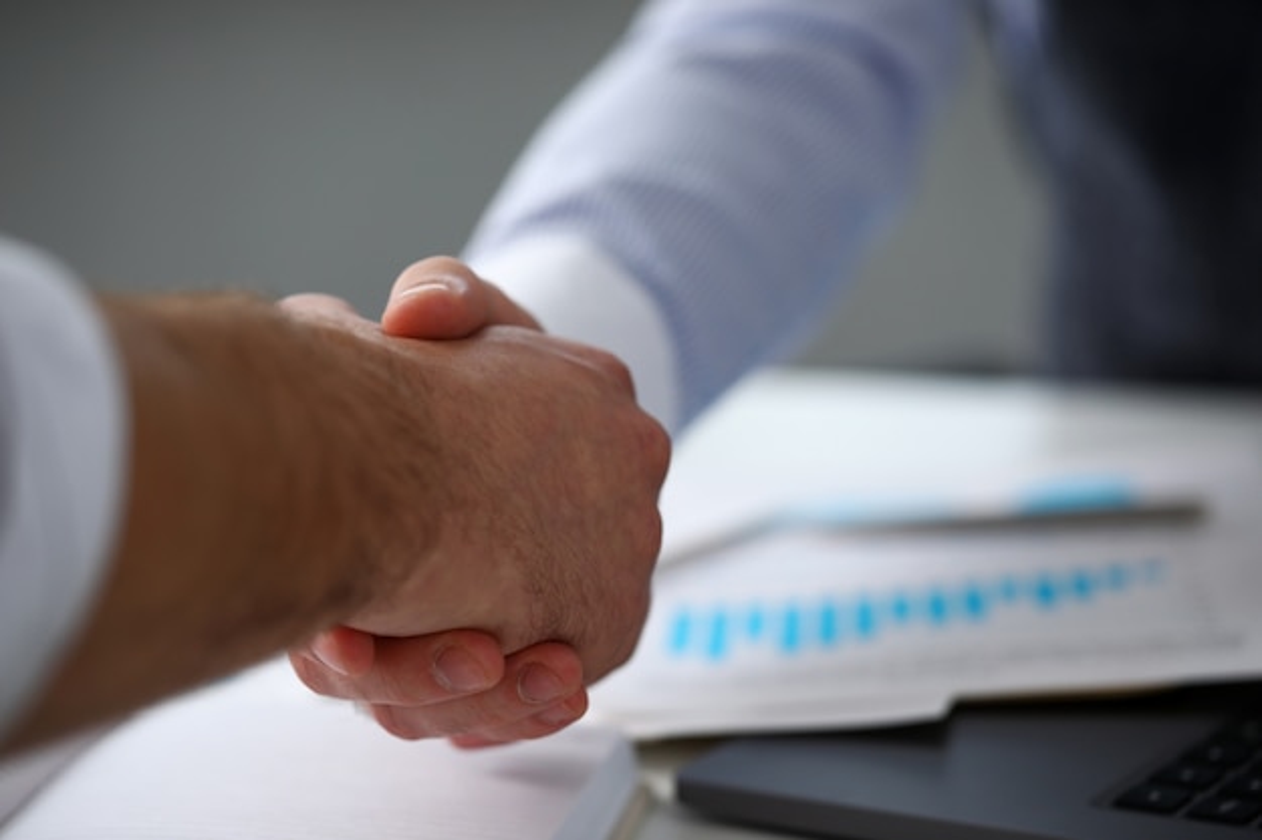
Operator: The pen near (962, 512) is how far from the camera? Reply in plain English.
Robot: From the viewpoint of this photo, the pen near (962, 512) is 59.9 cm away.
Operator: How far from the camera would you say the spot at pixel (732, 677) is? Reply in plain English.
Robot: The camera is separated from the spot at pixel (732, 677) by 50.6 cm.
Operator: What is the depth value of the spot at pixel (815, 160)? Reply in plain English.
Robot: From where the picture was taken, the spot at pixel (815, 160) is about 68.3 cm away.
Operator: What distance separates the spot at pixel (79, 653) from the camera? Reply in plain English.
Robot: In camera coordinates, the spot at pixel (79, 653) has a depth of 34.5 cm.
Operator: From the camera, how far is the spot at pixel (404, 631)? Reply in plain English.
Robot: Seen from the camera, the spot at pixel (404, 631) lies at a depth of 41.8 cm.
